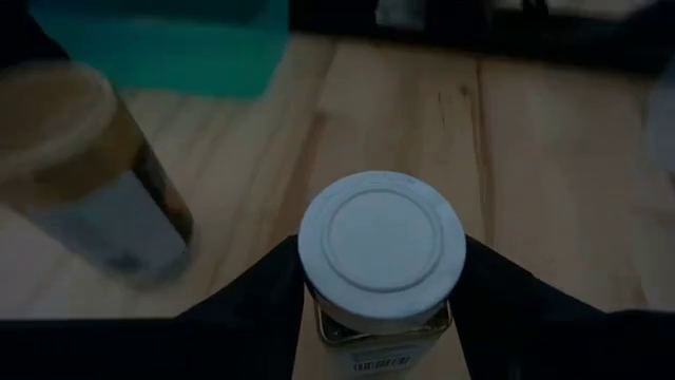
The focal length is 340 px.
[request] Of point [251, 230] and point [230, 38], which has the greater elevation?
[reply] point [230, 38]
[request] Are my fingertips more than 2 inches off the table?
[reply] yes
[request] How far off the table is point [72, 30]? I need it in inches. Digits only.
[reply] 2.1
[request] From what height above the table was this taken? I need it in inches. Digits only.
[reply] 7.8
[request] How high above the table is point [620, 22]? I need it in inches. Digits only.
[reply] 1.4
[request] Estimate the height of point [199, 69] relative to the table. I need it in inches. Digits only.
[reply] 1.1
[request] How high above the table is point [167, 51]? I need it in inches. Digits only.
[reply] 1.7
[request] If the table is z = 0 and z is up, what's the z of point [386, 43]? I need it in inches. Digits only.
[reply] 0.0
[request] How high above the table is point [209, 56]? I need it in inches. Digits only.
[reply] 1.6
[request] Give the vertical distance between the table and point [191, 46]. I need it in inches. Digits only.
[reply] 1.9
